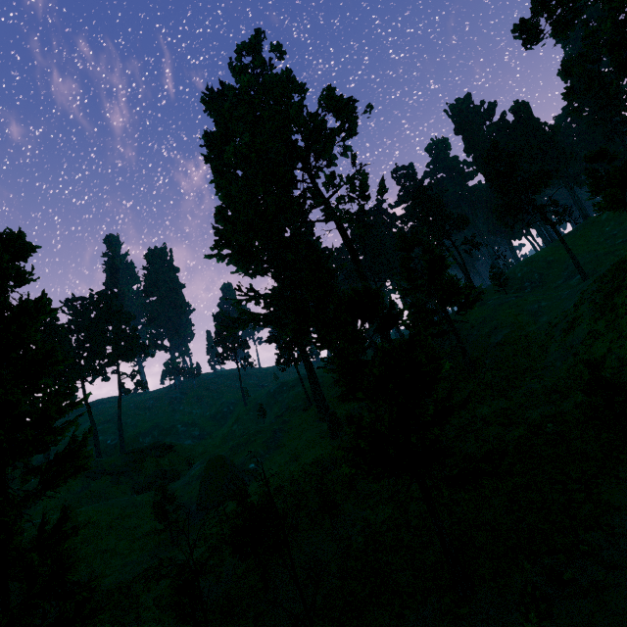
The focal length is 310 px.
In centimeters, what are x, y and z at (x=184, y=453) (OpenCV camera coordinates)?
(-2550, 2764, 6206)

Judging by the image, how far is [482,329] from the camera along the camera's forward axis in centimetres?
3981

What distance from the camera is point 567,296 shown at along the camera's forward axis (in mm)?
33938

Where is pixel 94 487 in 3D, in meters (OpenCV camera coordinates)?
(-33.57, 26.66, 48.06)

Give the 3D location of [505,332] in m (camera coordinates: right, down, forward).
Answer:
(21.61, 2.16, 35.38)

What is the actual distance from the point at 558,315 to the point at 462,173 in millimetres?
56685

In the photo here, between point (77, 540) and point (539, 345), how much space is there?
172 feet

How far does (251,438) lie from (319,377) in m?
25.8

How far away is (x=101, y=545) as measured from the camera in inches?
1366

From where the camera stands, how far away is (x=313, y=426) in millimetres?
47094

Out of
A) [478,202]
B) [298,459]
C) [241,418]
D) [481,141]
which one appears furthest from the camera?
[478,202]

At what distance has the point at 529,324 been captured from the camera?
1356 inches

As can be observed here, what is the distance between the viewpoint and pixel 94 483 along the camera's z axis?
49031 millimetres

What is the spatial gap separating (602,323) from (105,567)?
159ft

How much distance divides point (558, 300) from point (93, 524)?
59386mm

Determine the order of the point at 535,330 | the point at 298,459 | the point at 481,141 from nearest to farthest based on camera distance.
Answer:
1. the point at 535,330
2. the point at 298,459
3. the point at 481,141

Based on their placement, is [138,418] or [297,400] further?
[138,418]

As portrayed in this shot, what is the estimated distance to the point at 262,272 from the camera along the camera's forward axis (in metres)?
59.9

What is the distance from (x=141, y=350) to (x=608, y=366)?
76254 millimetres

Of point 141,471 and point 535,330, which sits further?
point 141,471

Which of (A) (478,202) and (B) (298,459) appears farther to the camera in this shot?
(A) (478,202)

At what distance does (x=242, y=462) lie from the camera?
1594 inches

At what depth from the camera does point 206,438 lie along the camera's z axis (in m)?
68.6
